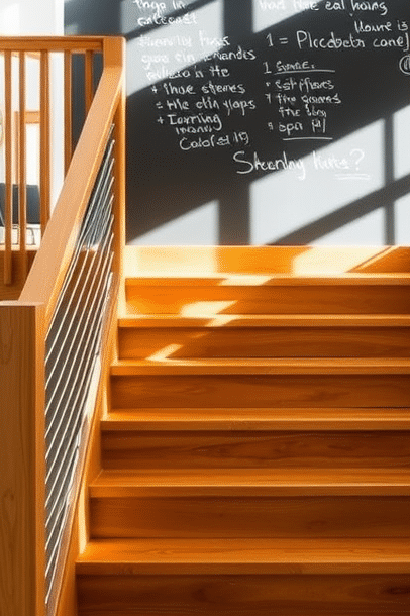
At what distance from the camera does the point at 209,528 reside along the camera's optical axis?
3524 mm

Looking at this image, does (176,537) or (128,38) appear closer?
(176,537)

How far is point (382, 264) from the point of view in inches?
210

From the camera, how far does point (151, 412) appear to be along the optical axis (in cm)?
399

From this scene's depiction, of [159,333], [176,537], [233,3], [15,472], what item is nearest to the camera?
[15,472]

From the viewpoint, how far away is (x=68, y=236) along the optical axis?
325 cm

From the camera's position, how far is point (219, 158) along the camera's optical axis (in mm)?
5863

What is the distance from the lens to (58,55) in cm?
572

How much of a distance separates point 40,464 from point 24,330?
33 cm

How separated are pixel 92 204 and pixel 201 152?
6.27 ft

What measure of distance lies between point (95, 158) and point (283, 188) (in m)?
2.26

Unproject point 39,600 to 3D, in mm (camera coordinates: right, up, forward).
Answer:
(-379, -675, 2757)

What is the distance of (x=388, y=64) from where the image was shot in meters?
5.80

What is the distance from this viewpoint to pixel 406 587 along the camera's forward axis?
326 cm

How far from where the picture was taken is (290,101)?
5.83 meters

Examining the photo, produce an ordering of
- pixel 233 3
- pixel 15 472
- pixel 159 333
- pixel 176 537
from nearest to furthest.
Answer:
pixel 15 472 < pixel 176 537 < pixel 159 333 < pixel 233 3

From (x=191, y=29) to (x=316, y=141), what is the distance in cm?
85

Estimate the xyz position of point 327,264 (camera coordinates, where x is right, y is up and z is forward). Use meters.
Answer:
(0.58, 0.21, 5.40)

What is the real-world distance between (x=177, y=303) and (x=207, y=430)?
3.36 feet

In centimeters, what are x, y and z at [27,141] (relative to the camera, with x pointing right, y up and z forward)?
(-91, 86, 601)

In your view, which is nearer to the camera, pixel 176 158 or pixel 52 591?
pixel 52 591

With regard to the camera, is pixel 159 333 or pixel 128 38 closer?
pixel 159 333

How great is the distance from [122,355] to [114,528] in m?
0.92
